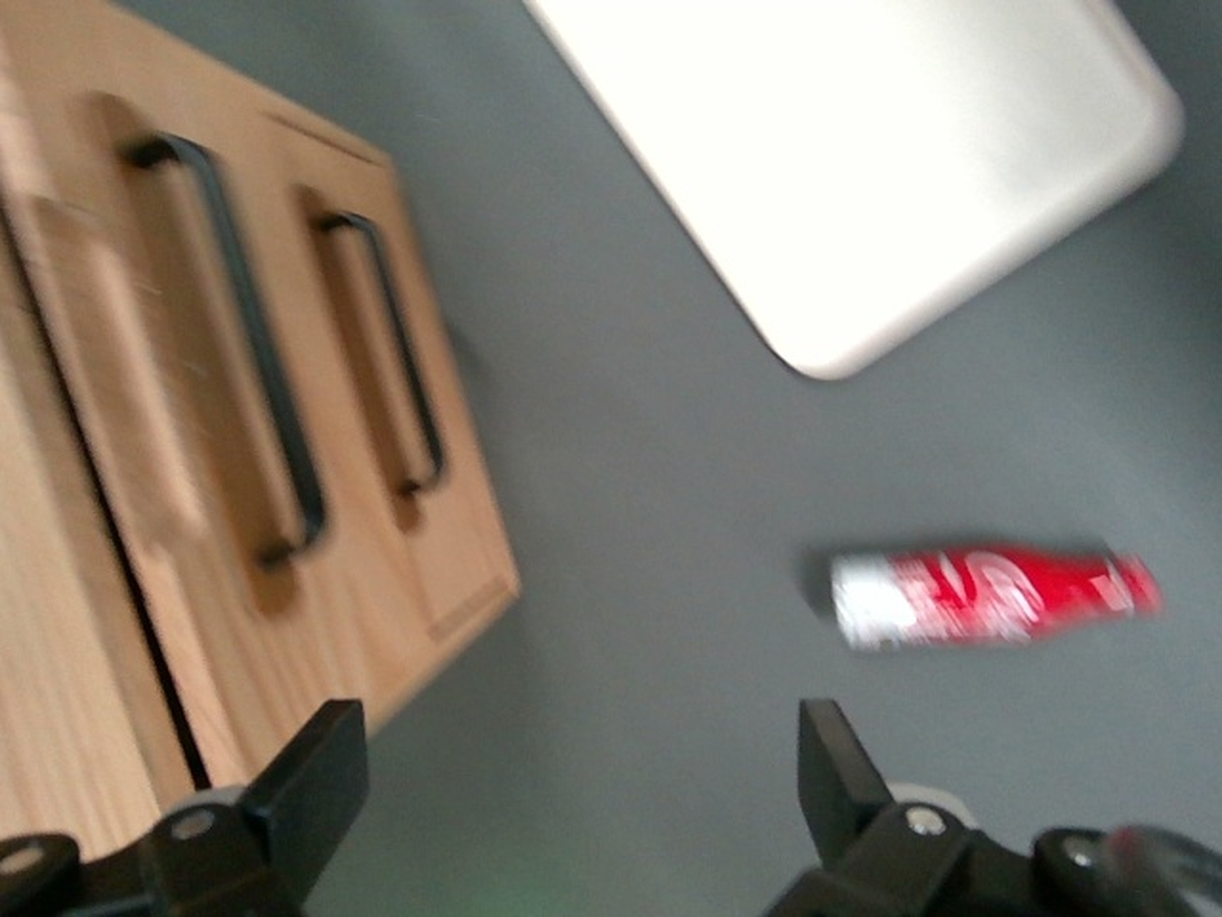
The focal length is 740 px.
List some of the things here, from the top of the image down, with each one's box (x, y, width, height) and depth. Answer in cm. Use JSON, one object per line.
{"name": "wooden cabinet", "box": [0, 0, 517, 806], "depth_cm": 30.6}
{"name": "white rectangular tray", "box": [527, 0, 655, 378], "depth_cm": 47.8}
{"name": "red soda bottle", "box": [831, 546, 330, 104], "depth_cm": 47.5}

